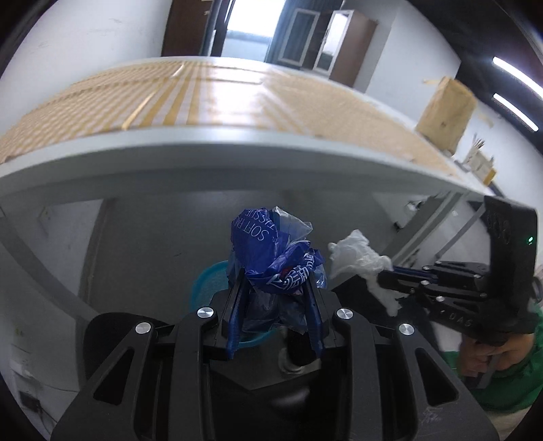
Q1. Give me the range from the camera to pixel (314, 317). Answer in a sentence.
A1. I'd say 8.0 cm.

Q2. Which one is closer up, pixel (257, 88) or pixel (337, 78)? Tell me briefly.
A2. Looks like pixel (257, 88).

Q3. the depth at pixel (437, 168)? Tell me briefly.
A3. Depth: 33.3 cm.

